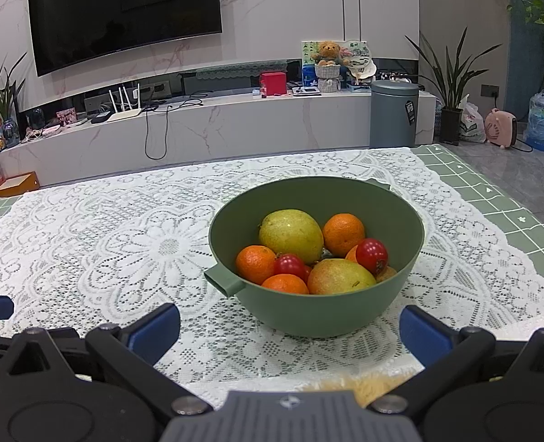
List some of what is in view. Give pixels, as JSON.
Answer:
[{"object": "green bowl", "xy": [410, 256]}]

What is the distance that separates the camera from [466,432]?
0.140 ft

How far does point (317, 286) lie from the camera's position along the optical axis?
11.25 inches

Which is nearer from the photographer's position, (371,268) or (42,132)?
(371,268)

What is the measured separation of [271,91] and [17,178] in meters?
1.745

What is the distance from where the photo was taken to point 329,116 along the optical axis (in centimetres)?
179.4

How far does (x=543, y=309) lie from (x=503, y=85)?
7.977 ft

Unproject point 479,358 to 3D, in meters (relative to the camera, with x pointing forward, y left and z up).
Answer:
(0.068, -0.051, -0.034)

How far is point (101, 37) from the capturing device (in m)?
1.615

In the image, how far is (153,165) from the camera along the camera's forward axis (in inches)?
73.42

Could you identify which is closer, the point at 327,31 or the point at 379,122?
the point at 379,122

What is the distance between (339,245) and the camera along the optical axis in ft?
1.190

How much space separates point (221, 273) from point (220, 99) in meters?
1.766

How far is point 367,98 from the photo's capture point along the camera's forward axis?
1.749 m

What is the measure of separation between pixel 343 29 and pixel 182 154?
3.954 ft

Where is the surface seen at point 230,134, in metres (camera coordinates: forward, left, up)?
(1.817, 0.231, 0.468)

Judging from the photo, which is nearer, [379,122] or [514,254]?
[514,254]

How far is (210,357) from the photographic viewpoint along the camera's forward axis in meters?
0.286
